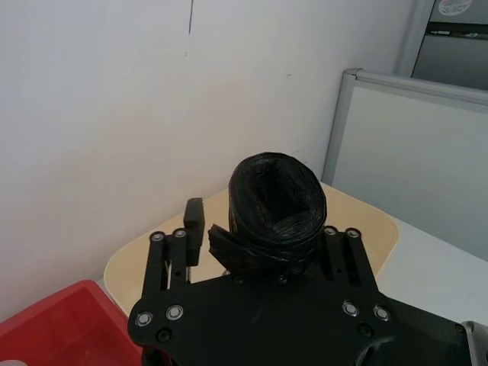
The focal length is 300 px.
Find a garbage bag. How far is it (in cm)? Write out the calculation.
Location: (278, 205)
Endpoints: (250, 274), (296, 159)
Size in pixels = √((296 − 250)² + (274 − 159)²) = 124 px
Real size ≈ 5.6 cm
Depth = focal length × real size / size in pixels = 300 × 5.6 / 124 = 13.5 cm
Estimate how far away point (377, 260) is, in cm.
52.3
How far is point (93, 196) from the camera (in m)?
0.401
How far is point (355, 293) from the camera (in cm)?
11.2
